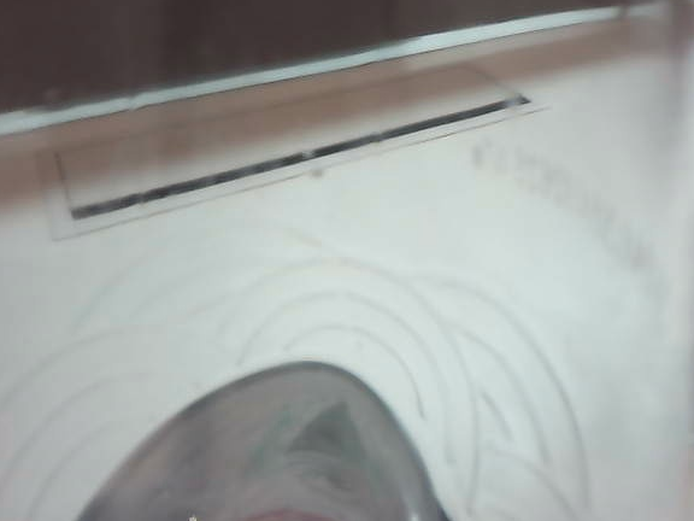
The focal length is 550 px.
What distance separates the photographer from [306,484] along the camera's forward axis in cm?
23.1

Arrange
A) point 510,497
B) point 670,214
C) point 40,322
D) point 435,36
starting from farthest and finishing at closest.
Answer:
point 435,36 → point 670,214 → point 40,322 → point 510,497

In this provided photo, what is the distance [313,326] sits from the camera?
0.900ft

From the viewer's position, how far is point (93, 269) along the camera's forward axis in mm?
304

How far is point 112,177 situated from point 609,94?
1.367ft

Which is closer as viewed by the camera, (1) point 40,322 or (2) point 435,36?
(1) point 40,322

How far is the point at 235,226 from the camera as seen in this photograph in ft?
1.10

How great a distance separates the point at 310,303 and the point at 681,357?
180mm

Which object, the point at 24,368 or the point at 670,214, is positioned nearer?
the point at 24,368

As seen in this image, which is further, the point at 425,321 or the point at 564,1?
the point at 564,1

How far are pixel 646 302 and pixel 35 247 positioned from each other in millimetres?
338

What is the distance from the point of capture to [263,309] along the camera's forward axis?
0.28 meters

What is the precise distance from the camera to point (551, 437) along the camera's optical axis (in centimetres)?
22.5

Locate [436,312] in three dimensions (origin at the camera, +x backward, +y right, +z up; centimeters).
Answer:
(-28.0, 4.6, -2.7)

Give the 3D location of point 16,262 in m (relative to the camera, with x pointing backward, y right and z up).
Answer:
(-0.308, -0.184, -0.001)

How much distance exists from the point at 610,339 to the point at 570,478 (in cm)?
8.2

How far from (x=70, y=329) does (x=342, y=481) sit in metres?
0.15

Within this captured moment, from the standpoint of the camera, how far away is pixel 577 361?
0.26m

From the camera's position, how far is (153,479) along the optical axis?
0.23 meters

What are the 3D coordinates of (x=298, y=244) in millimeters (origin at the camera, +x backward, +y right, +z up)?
(-322, -29, 10)

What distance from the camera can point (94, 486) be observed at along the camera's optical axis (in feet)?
0.74

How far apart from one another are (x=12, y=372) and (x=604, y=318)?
28.3 cm

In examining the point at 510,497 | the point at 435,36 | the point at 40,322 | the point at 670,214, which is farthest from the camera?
the point at 435,36
